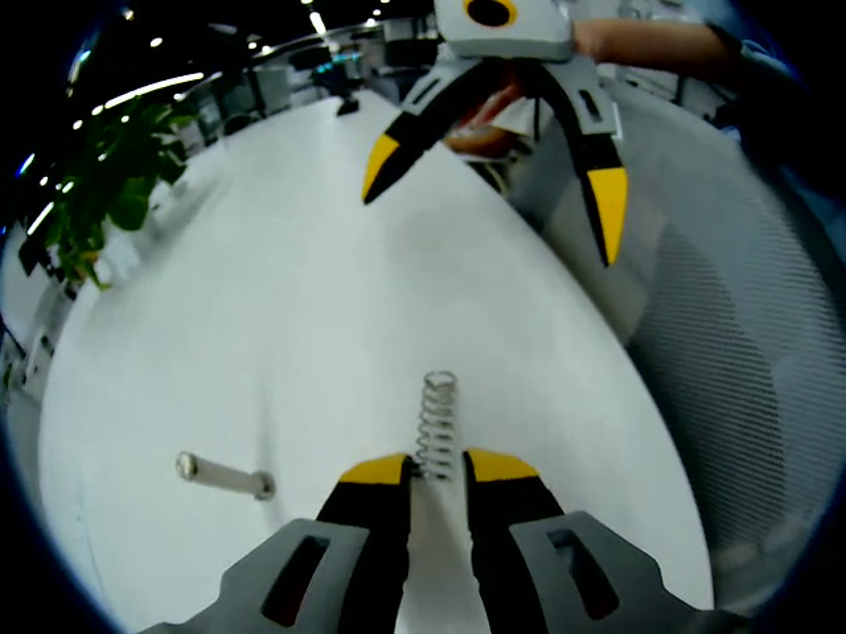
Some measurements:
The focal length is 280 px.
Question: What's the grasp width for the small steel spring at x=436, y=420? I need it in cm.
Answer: I'd estimate 1.8 cm.

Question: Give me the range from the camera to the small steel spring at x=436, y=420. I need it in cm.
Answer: The depth is 12.9 cm.

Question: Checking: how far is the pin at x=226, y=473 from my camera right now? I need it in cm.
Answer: Approximately 8.3 cm.

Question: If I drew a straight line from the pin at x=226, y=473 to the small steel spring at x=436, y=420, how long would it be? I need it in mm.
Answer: Just about 103 mm.

